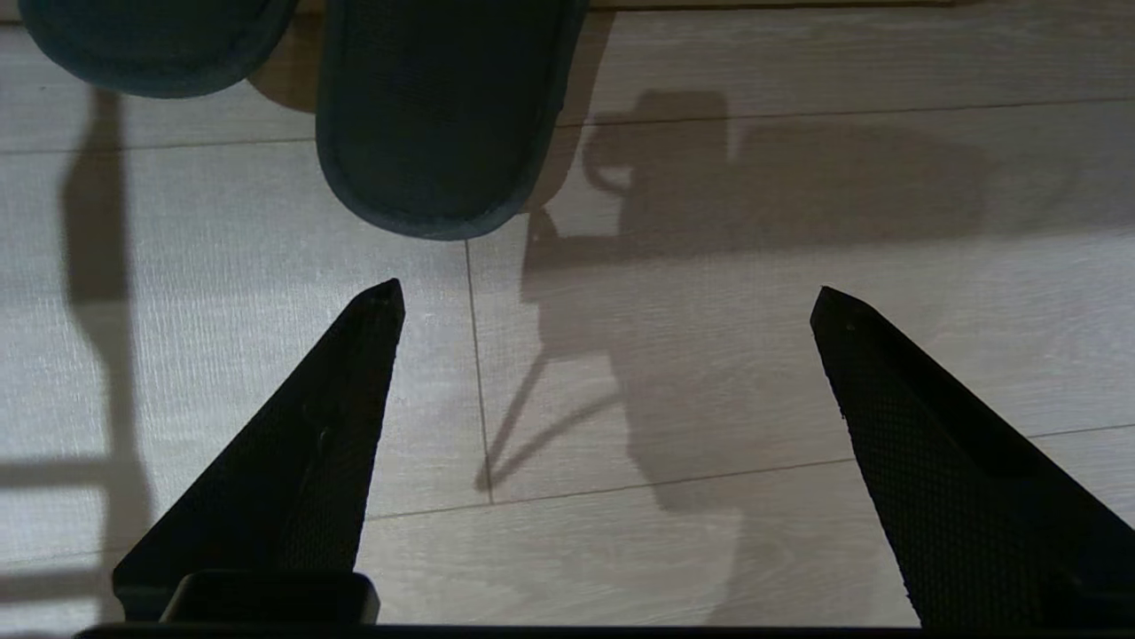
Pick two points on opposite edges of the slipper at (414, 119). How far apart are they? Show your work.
True span ≈ 7.6 cm
Endpoints: (317, 119), (555, 119)
Apparent span = 555 - 317 = 238 px
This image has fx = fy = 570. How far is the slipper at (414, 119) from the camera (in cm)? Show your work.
Depth = focal length * true span / apparent span = 570 * 7.6 / 238 = 18.2 cm
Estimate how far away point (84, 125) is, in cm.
25.8
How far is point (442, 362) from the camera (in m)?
0.29
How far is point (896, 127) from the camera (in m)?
0.31
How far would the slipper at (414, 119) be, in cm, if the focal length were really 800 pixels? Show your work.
Depth = focal length * true span / apparent span = 800 * 7.6 / 238 = 25.5 cm
